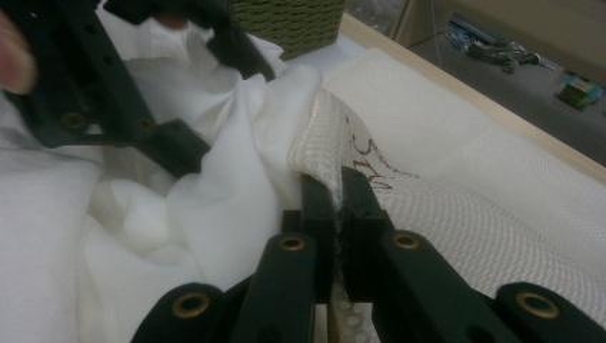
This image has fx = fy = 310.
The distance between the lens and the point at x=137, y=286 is 105 millimetres.
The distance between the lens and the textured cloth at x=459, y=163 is 297 millimetres.
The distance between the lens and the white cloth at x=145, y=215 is 124 millimetres.
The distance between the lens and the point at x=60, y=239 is 109 millimetres.
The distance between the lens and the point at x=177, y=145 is 123 millimetres.
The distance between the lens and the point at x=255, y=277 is 58 millimetres.
